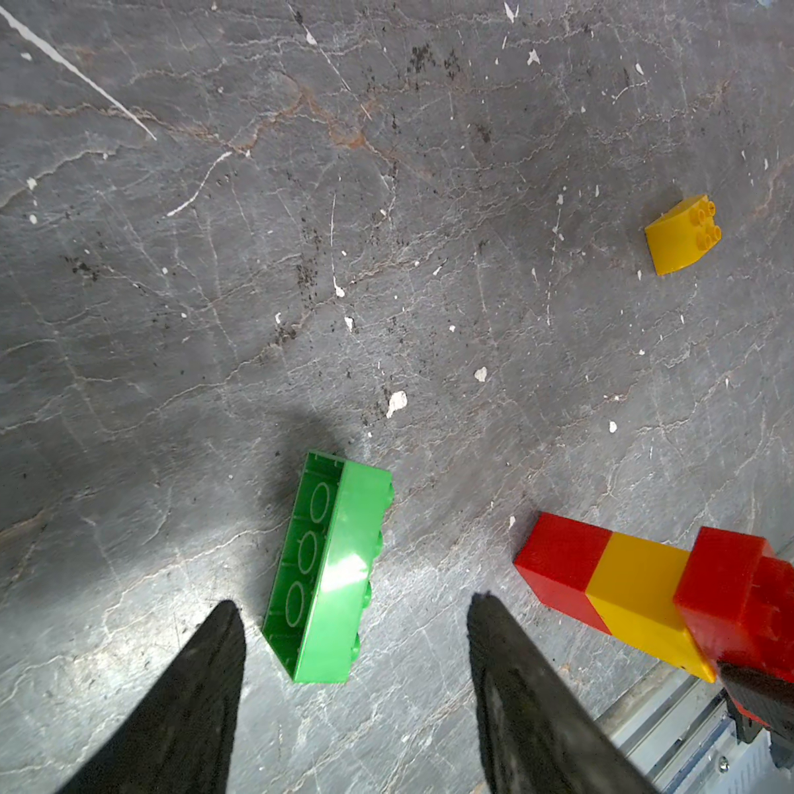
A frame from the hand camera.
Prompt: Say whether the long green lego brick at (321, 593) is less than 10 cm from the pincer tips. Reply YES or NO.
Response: YES.

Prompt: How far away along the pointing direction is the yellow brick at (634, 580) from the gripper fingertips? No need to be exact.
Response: I'd say 0.06 m.

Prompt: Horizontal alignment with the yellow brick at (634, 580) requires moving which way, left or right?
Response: Right.

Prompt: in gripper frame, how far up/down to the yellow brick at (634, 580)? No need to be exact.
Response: In gripper coordinates, the vertical correction needed to align with the yellow brick at (634, 580) is 0.06 m down.

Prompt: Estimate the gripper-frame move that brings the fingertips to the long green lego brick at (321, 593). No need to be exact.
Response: It's 0.01 m left, 0.03 m down and 0.03 m forward.

